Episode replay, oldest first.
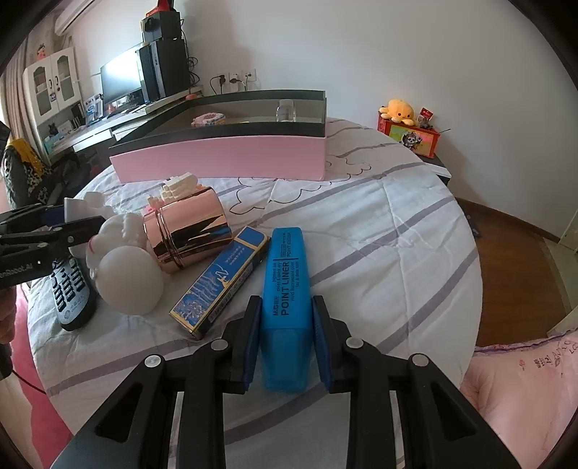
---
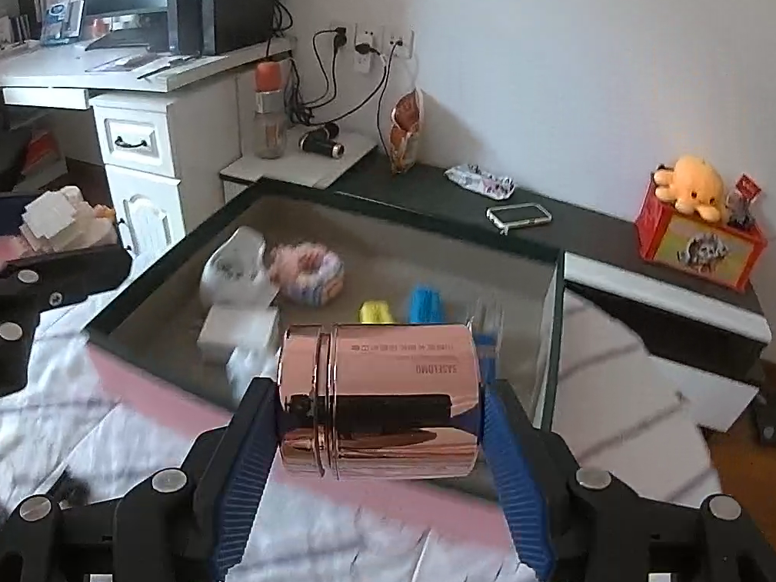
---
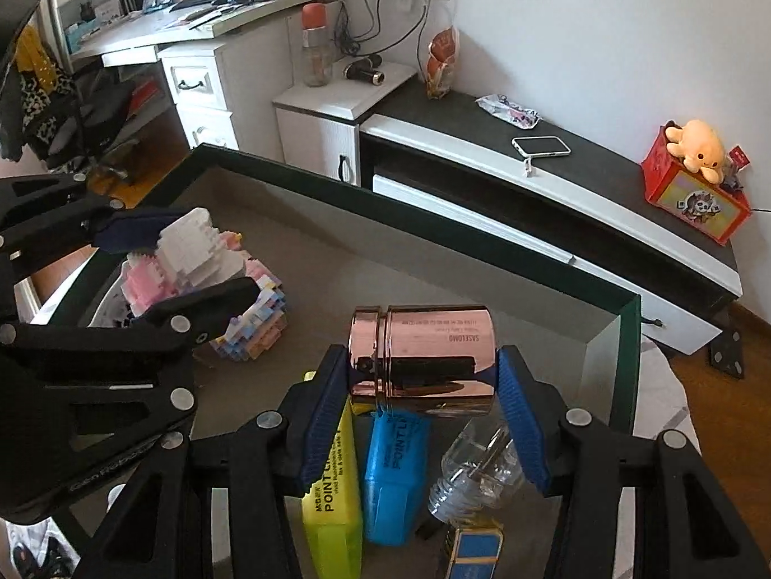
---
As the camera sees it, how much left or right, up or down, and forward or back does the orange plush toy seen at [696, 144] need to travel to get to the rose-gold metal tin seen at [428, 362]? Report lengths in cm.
69.3 left, then 33.8 down, then 51.2 back
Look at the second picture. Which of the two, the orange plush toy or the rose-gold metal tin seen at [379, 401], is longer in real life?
orange plush toy
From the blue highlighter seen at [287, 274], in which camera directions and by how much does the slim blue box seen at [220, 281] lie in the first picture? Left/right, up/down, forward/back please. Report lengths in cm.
3.7 left, then 0.5 down, then 0.3 forward
